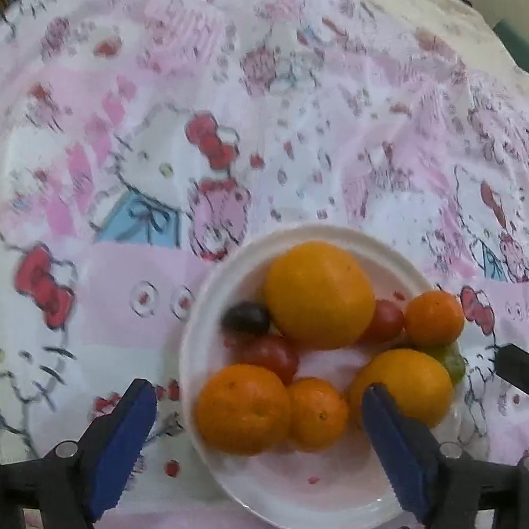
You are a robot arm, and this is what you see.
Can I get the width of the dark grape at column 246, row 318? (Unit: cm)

1.9 cm

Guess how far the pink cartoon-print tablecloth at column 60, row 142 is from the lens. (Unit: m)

0.172 m

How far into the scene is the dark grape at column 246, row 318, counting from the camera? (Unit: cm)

17.3 cm

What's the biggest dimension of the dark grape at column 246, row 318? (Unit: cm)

2.7 cm

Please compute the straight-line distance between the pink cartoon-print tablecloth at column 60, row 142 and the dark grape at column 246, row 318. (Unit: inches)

7.1 in

